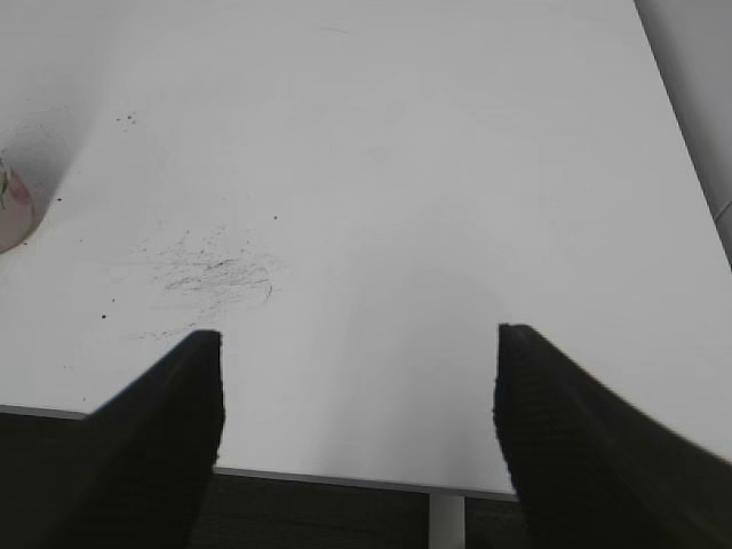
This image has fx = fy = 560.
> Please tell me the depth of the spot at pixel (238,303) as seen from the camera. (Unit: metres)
0.394 m
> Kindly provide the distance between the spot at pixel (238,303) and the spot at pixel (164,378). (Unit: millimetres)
306 mm
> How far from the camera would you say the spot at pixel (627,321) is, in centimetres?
39.8 cm
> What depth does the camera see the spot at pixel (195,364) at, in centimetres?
10.0 cm
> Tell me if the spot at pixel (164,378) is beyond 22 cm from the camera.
no
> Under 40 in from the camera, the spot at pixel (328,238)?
yes
